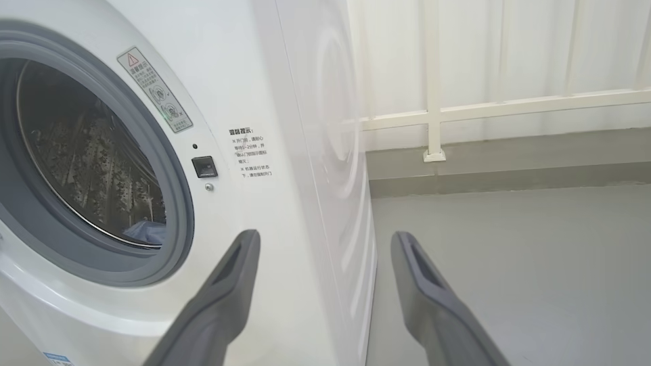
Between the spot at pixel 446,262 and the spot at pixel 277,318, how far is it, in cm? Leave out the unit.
52.2

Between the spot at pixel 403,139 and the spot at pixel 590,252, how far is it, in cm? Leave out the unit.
60.1

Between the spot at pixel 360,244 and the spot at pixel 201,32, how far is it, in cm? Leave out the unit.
44.5

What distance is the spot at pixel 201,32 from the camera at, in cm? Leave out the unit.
24.7

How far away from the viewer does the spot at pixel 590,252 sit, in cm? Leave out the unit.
72.1

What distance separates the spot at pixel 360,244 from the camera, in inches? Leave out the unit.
23.5

